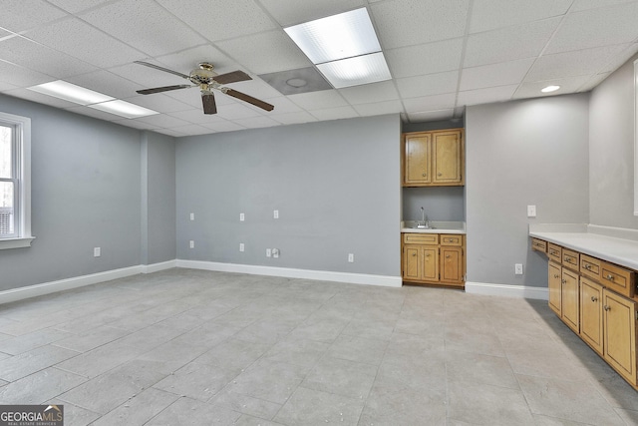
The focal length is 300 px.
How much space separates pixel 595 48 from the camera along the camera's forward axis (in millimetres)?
2566

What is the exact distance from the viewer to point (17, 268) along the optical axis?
3850 mm

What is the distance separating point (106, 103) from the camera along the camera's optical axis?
4.02 meters

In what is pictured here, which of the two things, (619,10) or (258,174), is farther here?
(258,174)

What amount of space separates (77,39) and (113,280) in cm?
374

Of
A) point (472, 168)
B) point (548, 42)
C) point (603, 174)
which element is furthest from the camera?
point (472, 168)

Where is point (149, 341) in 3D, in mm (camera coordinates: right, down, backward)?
(-1503, 1137, -2641)

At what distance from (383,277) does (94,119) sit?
5.16 m

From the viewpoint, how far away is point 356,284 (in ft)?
15.1

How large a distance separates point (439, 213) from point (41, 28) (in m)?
5.09

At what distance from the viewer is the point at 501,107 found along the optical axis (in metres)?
3.96

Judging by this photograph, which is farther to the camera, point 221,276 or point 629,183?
point 221,276

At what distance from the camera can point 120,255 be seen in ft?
16.8

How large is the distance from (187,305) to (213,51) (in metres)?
2.81

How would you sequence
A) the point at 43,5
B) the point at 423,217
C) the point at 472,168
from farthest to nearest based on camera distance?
the point at 423,217
the point at 472,168
the point at 43,5

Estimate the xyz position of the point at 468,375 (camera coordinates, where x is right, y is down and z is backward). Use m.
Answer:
(1.04, 1.14, -2.09)

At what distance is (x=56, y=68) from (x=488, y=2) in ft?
12.7

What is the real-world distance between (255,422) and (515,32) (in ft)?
10.7

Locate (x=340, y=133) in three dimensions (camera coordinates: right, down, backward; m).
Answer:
(0.35, -1.29, -4.82)

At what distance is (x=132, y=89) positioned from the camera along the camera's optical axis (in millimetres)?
3486

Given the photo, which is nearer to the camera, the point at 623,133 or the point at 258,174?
the point at 623,133

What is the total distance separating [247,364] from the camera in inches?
88.5

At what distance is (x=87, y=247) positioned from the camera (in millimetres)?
4633
